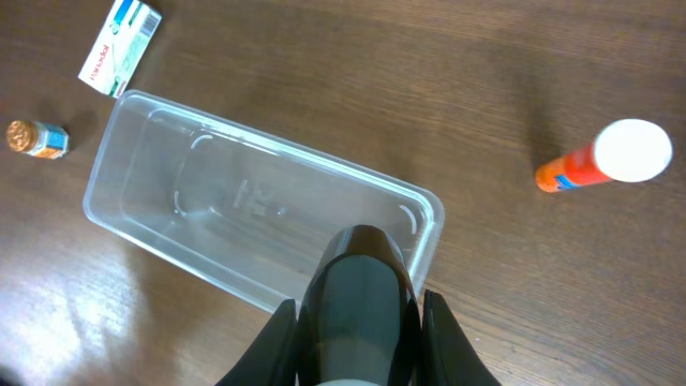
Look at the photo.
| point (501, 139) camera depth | 33.5 centimeters |
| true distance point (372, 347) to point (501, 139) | 31.6 centimeters |
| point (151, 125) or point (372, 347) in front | point (372, 347) |
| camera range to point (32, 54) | 50.0 centimeters |
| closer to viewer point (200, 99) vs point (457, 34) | point (457, 34) |
